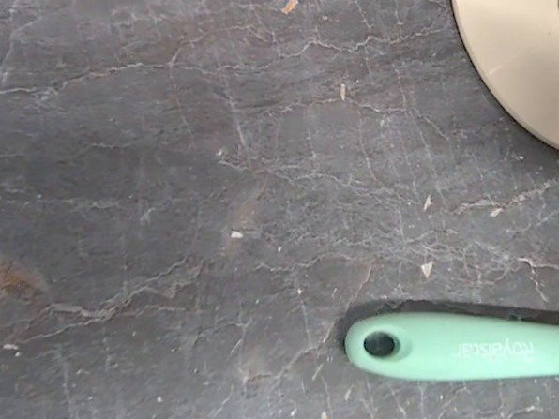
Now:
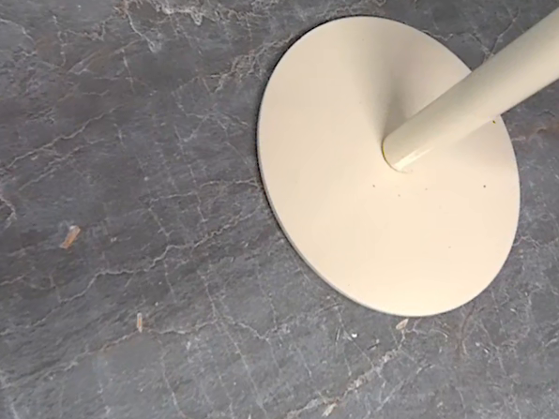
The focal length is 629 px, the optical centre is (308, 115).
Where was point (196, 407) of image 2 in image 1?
[386, 175]
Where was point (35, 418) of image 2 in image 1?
[256, 143]
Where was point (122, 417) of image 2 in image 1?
[325, 164]
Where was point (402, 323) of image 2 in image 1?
out of view
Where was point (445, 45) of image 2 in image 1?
out of view
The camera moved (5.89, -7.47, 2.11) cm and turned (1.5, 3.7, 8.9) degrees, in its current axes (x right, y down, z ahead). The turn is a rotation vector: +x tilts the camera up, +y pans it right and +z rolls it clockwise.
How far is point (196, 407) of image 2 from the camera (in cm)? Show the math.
Match in image 1: (386, 175)
Lens distortion: small, but non-square pixels can throw off triangulation
Depth ≈ 22.8 cm
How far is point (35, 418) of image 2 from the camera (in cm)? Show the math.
Match in image 1: (256, 143)
Lens distortion: small, but non-square pixels can throw off triangulation
Depth ≈ 20.8 cm
